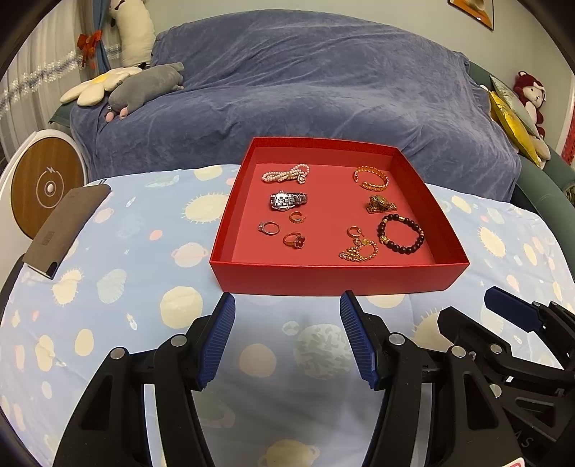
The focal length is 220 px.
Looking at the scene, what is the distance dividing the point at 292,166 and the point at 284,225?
0.134m

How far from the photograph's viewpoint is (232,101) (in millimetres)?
678

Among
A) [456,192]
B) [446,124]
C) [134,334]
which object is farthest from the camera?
[446,124]

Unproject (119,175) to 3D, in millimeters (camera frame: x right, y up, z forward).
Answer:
(-766, 299, 758)

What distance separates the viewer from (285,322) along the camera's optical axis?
186mm

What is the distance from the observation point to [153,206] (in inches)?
11.17

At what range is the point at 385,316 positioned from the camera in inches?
7.41

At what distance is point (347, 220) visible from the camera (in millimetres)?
271

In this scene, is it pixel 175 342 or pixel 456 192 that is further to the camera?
pixel 456 192

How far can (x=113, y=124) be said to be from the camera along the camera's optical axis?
659 millimetres

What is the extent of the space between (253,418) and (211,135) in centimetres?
79.6

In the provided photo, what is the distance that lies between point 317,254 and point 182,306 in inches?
5.86

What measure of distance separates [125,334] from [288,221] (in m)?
0.224

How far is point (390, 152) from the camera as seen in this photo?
1.071ft

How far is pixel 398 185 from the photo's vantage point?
12.74 inches

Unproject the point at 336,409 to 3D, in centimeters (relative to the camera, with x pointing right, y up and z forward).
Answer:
(3.7, -13.0, 13.4)

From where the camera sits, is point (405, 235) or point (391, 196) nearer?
point (405, 235)

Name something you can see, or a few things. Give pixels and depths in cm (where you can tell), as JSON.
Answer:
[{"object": "blue cover", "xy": [306, 90], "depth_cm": 73.4}, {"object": "dark bead bracelet", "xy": [401, 234]}, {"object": "gold watch", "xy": [381, 205], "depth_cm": 27.3}, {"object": "red tray", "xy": [323, 278], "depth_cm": 17.8}, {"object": "brown case", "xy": [65, 230]}, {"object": "pearl bracelet", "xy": [286, 173]}]
